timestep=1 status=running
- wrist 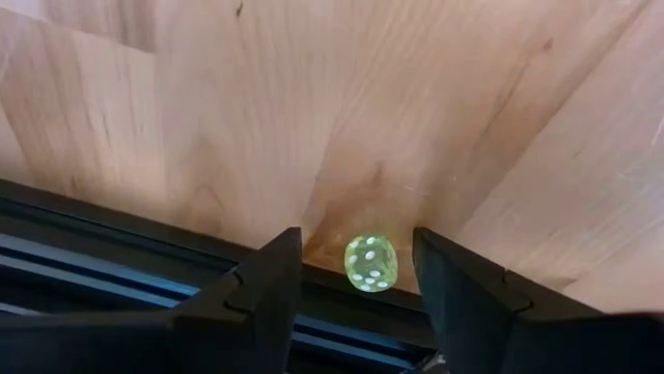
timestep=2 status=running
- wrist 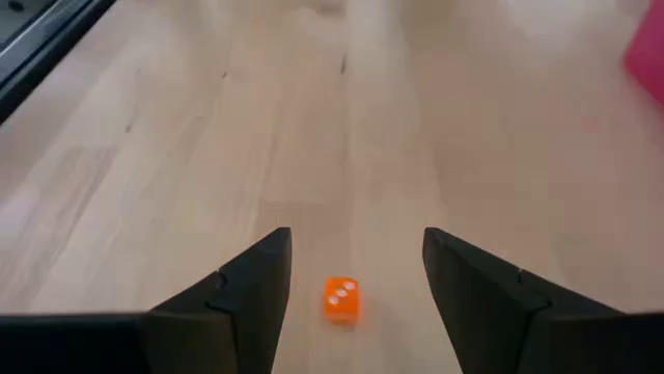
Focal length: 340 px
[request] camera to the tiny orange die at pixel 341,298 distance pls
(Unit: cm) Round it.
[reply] 14 centimeters
